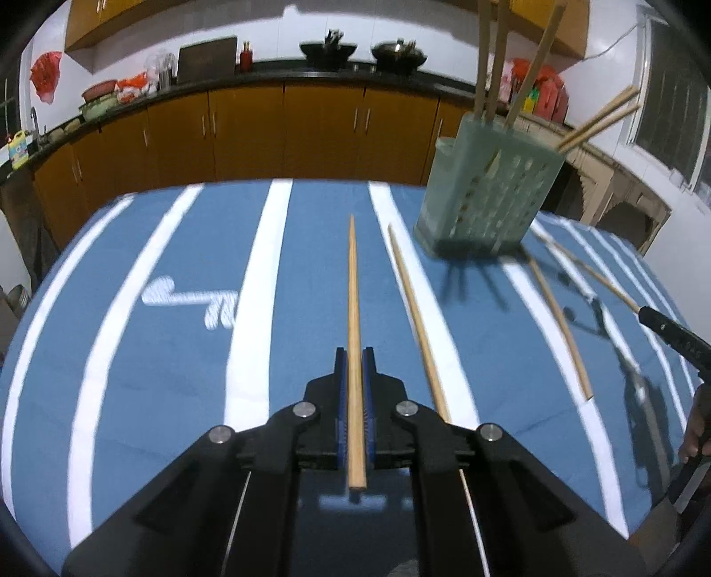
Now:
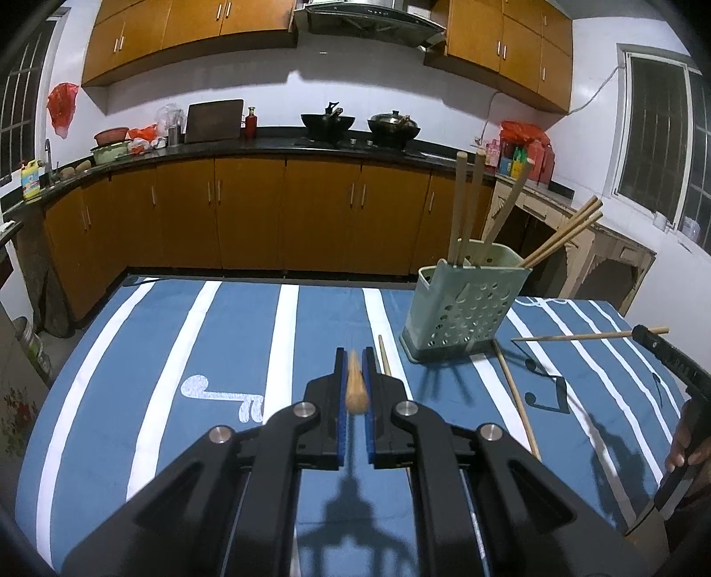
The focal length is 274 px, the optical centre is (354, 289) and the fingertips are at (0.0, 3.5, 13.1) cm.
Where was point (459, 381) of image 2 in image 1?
[489, 283]
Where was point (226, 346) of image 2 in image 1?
[201, 244]
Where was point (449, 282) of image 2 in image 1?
[477, 144]
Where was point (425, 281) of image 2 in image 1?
[445, 148]
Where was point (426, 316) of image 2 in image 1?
[448, 192]
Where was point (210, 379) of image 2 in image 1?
[176, 280]
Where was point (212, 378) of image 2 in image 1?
[179, 279]
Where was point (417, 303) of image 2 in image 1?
[436, 180]
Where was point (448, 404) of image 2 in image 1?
[479, 308]
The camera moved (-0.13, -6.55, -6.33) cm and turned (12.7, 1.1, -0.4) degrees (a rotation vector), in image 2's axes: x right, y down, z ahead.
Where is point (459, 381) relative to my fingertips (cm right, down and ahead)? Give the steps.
In image 1: (489, 283)
Lens distortion: too large to triangulate
Depth: about 31.6 cm
Right of the camera: about 13.3 cm
Down from the camera: about 11.7 cm
Offset = (right, down, depth) - fingertips = (13.3, 11.7, 31.6) - (0.0, 3.5, 13.1) = (13.3, 8.2, 18.5) cm
Is that point where the fingertips would close? no
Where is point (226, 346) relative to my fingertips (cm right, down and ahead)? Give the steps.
In image 1: (201, 244)
Lens distortion: too large to triangulate
Depth: about 31.4 cm
Right of the camera: about -16.3 cm
Down from the camera: about 7.2 cm
Offset = (right, down, depth) - fingertips = (-16.3, 7.2, 31.4) - (0.0, 3.5, 13.1) = (-16.3, 3.7, 18.3) cm
Is that point where the fingertips would close? no
